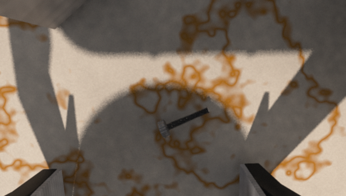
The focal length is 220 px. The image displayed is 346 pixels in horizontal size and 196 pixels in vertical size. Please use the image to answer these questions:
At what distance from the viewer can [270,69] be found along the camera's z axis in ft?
0.291

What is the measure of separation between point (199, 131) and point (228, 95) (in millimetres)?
19

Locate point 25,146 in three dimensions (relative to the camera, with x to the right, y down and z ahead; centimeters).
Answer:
(-6.4, 2.1, 9.5)

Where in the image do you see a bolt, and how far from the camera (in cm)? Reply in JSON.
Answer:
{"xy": [166, 127], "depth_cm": 8.8}

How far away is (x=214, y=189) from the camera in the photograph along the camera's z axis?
98 millimetres

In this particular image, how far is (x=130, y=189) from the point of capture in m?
0.098

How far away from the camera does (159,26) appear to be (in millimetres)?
86

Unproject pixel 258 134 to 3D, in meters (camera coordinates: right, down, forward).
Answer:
(0.036, 0.016, 0.094)

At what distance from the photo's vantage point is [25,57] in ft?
0.291

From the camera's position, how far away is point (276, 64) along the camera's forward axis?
8.9 centimetres

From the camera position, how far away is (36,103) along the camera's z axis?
92 mm

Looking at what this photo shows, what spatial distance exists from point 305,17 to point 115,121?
0.283 ft

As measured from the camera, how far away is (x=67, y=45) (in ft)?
0.288
